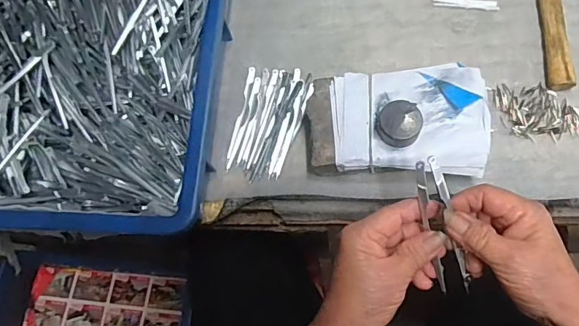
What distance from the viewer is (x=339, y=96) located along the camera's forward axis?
0.414 meters

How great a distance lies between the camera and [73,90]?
16.82 inches

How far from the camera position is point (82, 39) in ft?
1.416

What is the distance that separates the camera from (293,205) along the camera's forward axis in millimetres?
435

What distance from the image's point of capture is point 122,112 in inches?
17.16

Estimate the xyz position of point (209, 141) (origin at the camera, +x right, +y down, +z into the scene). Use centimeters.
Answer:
(-7.8, -2.2, 45.3)

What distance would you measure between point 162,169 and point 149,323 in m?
0.345

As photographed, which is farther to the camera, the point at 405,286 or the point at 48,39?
the point at 48,39

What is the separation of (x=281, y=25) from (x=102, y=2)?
0.174 metres

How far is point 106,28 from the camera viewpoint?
1.404 feet

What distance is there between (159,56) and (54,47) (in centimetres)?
9.1

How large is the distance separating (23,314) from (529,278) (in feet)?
2.246

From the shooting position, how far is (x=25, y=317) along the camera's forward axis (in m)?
0.682

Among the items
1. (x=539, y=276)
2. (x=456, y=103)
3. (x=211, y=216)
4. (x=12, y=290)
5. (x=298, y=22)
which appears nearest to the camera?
(x=539, y=276)

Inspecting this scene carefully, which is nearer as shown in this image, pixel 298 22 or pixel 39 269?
pixel 298 22

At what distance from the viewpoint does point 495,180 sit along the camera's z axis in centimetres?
41.0

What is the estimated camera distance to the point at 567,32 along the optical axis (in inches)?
17.66

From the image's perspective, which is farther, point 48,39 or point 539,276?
point 48,39

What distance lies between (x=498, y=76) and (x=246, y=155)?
27.3 cm

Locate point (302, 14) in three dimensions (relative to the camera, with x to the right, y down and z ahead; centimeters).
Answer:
(1.5, -16.3, 48.5)

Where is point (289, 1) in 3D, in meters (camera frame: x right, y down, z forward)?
(0.001, -0.180, 0.491)

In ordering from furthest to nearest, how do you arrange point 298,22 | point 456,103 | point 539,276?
point 298,22
point 456,103
point 539,276

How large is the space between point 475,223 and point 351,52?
0.794ft
